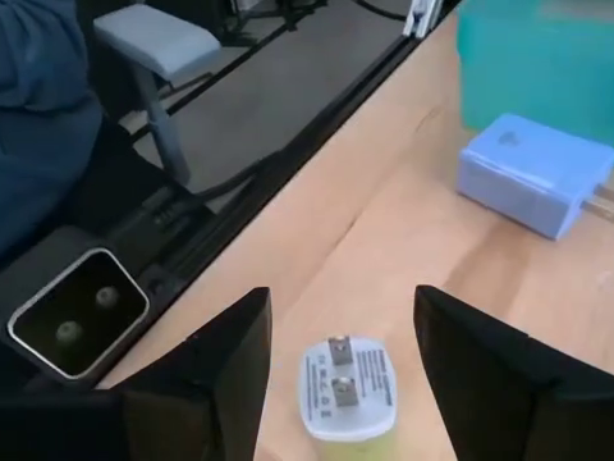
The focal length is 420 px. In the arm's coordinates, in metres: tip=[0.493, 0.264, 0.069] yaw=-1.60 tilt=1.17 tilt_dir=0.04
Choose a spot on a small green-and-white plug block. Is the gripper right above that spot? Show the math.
Small green-and-white plug block: pixel (344, 393)
Where the gripper would land: (359, 362)
Offset right in the picture ≈ -0.005 m
Offset up in the picture ≈ -0.009 m
Picture right, in the arm's axes = (cos(yaw), sin(yaw)) = (cos(-1.60), sin(-1.60)) = (-0.029, -1.000)
Picture up, in the arm's axes = (-sin(yaw), cos(yaw)) = (1.000, -0.029)
Move = offset right × picture right + offset up × picture up = -0.005 × (-0.029, -1.000) + (-0.009) × (1.000, -0.029) = (-0.009, 0.005) m
Goal = tip + move = (0.493, 0.264) + (-0.009, 0.005) = (0.484, 0.269) m
Distance to move = √((-0.009)² + 0.005²) = 0.010 m
Lined up (within 0.02 m)? 0.010 < 0.02, so yes
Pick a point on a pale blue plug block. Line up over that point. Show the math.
Pale blue plug block: pixel (540, 173)
Where the gripper would land: (359, 362)
Offset right in the picture ≈ 0.089 m
Offset up in the picture ≈ 0.089 m
Picture right, in the arm's axes = (cos(yaw), sin(yaw)) = (cos(-1.60), sin(-1.60)) = (-0.029, -1.000)
Picture up, in the arm's axes = (-sin(yaw), cos(yaw)) = (1.000, -0.029)
Move = offset right × picture right + offset up × picture up = 0.089 × (-0.029, -1.000) + 0.089 × (1.000, -0.029) = (0.086, -0.092) m
Goal = tip + move = (0.493, 0.264) + (0.086, -0.092) = (0.579, 0.172) m
Distance to move = √(0.086² + (-0.092)²) = 0.126 m
Lined up already (within 0.02 m)? 0.126 ≥ 0.02, so no
